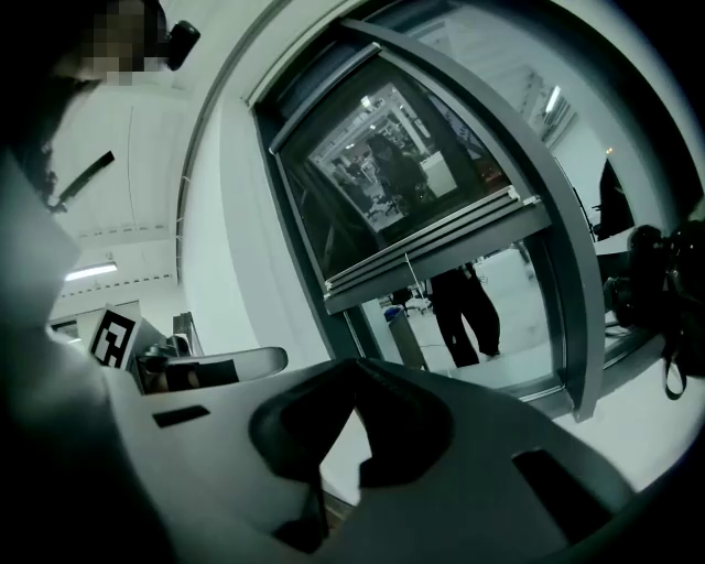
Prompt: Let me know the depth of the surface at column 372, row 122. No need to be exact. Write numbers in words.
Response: forty-three centimetres

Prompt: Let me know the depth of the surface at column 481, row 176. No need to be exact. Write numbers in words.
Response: thirty-one centimetres

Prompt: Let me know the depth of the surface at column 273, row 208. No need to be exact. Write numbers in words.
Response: sixty-five centimetres

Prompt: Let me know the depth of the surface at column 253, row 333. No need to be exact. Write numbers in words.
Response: forty-two centimetres

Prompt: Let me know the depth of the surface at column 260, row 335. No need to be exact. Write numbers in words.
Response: forty-four centimetres

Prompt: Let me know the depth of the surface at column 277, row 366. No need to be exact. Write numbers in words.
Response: twelve centimetres

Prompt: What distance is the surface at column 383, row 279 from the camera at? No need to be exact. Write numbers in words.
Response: fifty centimetres

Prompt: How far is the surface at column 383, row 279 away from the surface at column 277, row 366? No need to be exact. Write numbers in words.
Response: forty-one centimetres

